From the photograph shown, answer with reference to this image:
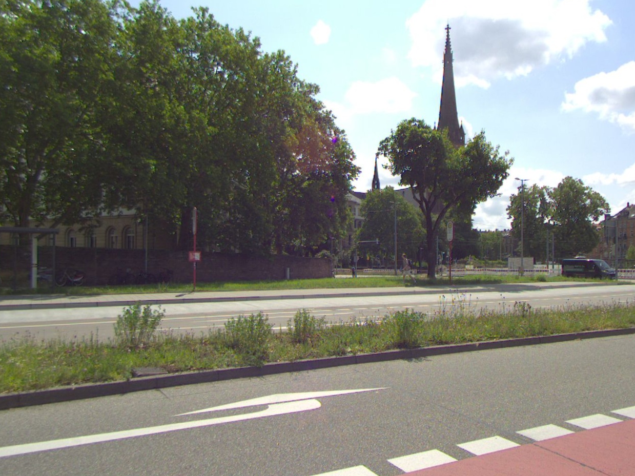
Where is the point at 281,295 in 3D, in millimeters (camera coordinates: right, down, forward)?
(-1507, 2308, 20786)

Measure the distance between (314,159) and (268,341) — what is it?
41.4 meters

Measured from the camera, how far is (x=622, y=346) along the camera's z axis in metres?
8.24

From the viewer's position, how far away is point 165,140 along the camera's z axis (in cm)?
3077

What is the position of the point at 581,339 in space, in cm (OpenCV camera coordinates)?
(476, 176, 892)

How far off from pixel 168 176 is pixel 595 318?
79.4 feet

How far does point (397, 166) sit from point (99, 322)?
87.5ft

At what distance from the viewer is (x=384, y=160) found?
3490cm

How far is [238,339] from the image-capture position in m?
6.99

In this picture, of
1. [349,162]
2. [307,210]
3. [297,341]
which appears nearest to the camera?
[297,341]

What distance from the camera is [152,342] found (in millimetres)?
7388

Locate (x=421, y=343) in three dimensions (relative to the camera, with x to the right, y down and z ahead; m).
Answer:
(1.61, 1.58, 7.75)

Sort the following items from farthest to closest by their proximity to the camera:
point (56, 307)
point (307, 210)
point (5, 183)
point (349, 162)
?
point (349, 162)
point (307, 210)
point (5, 183)
point (56, 307)

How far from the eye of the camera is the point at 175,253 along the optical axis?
121 ft

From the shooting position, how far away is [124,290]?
20.6 meters

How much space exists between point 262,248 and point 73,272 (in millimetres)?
15862

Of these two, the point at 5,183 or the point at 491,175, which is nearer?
the point at 5,183

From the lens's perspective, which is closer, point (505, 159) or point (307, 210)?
point (505, 159)

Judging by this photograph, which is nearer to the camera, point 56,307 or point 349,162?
point 56,307

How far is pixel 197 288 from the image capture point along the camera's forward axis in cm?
2213

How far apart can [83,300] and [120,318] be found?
1199 centimetres

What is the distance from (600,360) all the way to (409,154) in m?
28.0

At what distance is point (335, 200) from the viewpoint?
51548mm
